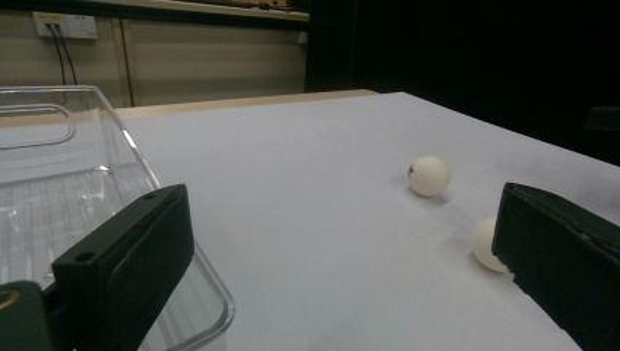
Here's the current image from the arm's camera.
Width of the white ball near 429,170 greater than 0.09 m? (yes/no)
no
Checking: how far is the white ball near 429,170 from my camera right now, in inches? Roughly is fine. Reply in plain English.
The range from the camera to the white ball near 429,170 is 12 in.
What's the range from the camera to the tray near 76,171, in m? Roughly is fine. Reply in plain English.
The estimated depth of the tray near 76,171 from the camera is 0.27 m.
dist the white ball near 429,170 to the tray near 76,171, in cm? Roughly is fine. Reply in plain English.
The straight-line distance between the white ball near 429,170 and the tray near 76,171 is 31 cm.
